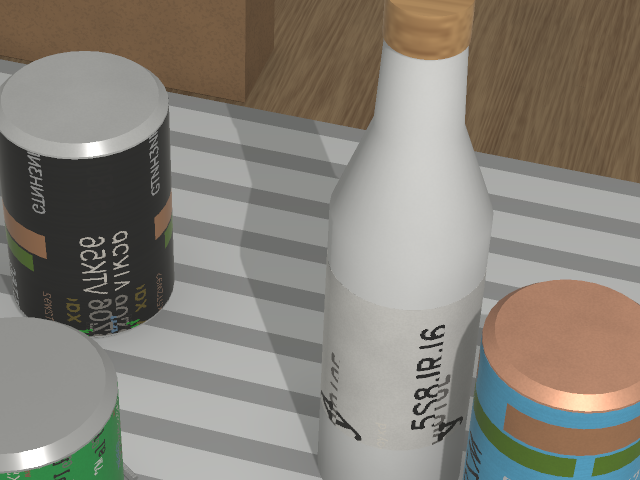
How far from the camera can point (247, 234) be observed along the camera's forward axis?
0.816 metres

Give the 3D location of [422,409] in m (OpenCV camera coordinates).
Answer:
(0.039, 0.065, 0.646)

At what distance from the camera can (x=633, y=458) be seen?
1.966 feet

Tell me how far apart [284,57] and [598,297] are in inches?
69.53

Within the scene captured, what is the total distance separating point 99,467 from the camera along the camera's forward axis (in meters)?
0.584

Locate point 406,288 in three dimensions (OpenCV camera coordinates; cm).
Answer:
(3.1, 1.7, 60.4)

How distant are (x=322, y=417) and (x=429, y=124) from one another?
0.158 metres

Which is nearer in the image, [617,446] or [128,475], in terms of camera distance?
[617,446]

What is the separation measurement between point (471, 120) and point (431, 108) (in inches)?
66.63

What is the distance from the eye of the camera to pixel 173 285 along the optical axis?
2.554 feet

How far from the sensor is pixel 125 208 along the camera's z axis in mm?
711

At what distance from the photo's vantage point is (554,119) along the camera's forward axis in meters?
2.259

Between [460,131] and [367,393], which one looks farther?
[367,393]

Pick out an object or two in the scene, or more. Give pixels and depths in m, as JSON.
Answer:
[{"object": "bottle", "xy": [406, 262], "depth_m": 0.596}]

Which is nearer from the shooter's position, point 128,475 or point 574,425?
point 574,425

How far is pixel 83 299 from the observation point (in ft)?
2.419

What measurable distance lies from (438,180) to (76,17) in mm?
1720

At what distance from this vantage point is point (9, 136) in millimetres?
694
